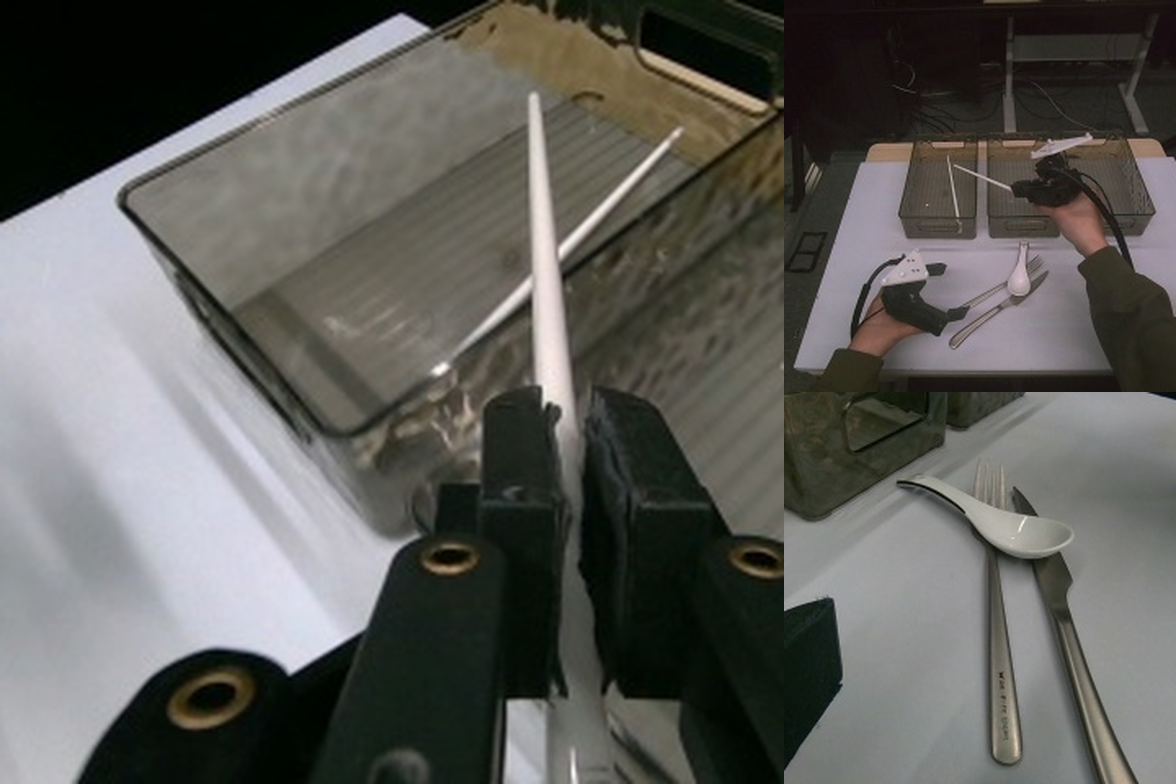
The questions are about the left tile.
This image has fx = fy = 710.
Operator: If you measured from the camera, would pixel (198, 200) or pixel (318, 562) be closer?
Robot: Pixel (318, 562)
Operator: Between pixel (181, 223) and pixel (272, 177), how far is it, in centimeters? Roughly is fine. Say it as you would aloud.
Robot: Four centimetres
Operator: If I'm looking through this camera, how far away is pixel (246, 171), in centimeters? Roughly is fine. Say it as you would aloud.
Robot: Thirty-one centimetres
